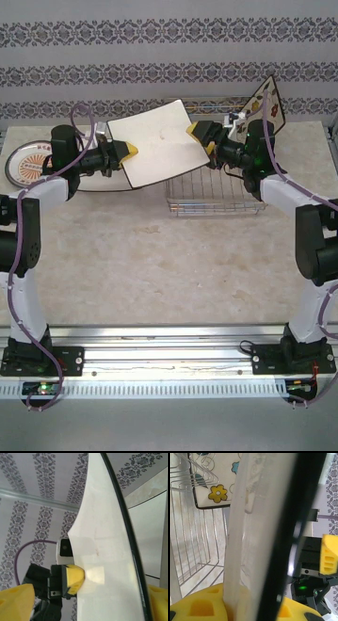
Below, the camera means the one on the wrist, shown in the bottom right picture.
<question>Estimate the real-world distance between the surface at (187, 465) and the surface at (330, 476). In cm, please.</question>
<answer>Somewhere around 56.3 cm.</answer>
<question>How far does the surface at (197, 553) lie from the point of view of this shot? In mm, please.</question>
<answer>The surface at (197, 553) sits about 467 mm away.</answer>
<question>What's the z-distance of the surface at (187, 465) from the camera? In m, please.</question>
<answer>It's 0.431 m away.</answer>
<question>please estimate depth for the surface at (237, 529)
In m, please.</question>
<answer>It's roughly 0.076 m from the lens.</answer>
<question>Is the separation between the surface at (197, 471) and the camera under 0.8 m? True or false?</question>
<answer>true</answer>
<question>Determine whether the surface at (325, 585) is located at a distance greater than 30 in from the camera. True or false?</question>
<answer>false</answer>
